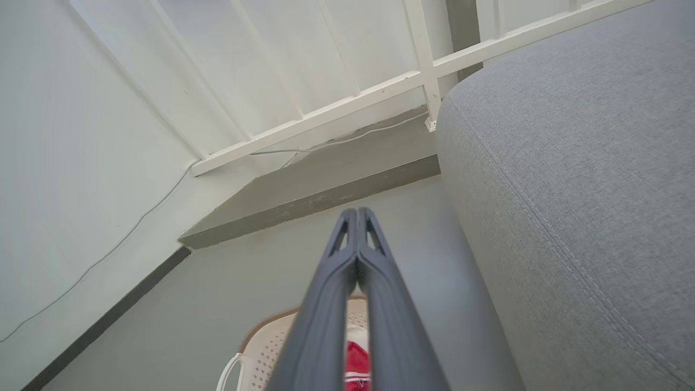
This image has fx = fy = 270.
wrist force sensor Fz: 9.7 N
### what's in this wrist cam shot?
A gripper points out over a floor, with padded fabric furniture on the right, a perforated container holding some cloth at the bottom, and a white railing and a thin cable further back.

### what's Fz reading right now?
9.7 N

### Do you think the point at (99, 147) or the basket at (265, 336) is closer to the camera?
The basket at (265, 336), it seems.

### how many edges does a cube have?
A cube has 12 edges.

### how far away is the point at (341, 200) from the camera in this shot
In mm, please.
845 mm or so.

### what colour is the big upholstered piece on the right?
It's grey.

